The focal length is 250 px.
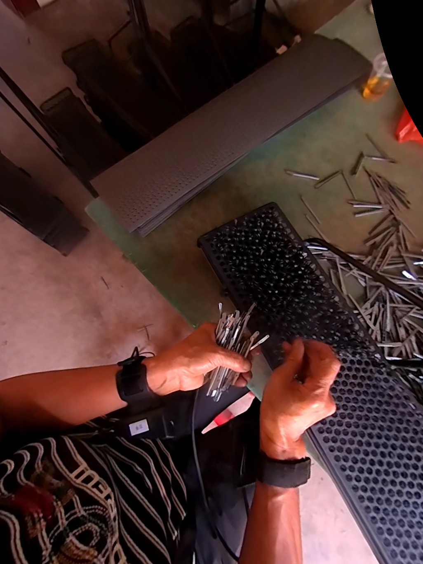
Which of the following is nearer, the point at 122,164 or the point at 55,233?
the point at 122,164

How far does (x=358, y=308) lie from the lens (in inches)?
17.26

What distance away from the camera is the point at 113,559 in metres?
0.23

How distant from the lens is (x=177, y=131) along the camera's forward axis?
1.699 feet

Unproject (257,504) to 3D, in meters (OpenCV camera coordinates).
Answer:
(0.049, 0.236, 0.268)

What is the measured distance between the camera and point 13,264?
1102mm

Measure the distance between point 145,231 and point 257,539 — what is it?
456 mm

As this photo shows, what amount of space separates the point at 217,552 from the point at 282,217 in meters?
0.51

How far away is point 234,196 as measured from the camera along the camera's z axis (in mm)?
513

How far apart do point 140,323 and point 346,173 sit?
33.76 inches

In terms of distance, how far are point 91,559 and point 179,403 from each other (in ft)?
0.81

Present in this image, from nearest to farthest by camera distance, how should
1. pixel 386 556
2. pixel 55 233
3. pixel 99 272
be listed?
pixel 386 556 → pixel 55 233 → pixel 99 272

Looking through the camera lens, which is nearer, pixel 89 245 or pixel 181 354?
pixel 181 354

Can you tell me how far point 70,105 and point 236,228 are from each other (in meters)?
1.17

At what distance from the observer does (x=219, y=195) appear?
515mm

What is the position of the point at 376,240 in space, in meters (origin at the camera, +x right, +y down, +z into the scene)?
(0.310, -0.078, 0.473)

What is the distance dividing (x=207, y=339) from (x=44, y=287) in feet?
3.39

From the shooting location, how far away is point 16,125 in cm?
113.2

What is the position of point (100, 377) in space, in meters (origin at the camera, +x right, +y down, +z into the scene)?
(-0.130, 0.111, 0.295)

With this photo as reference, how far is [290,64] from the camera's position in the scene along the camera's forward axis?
22.59 inches

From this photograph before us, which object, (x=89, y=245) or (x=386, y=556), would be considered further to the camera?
(x=89, y=245)

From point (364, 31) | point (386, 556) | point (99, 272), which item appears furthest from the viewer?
point (99, 272)

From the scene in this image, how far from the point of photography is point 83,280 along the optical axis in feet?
3.48
